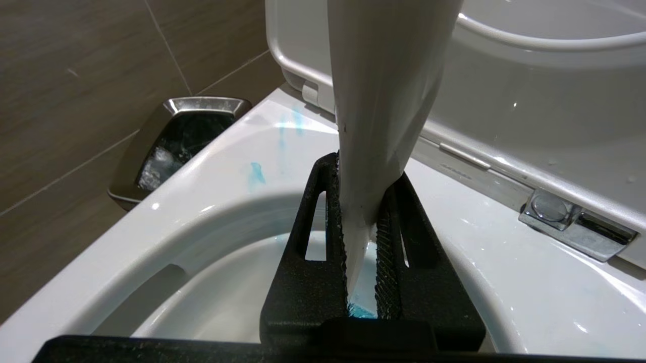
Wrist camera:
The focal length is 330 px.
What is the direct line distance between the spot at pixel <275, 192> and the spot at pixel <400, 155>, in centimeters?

roughly 19.3 centimeters

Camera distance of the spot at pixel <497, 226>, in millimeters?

roughly 232 millimeters

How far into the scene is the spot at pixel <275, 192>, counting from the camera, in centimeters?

roughly 27.2 centimeters

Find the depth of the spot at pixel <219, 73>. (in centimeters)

roughly 60.3 centimeters

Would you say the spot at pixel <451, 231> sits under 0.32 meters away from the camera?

yes

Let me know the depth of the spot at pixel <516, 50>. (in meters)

roughly 0.178 meters

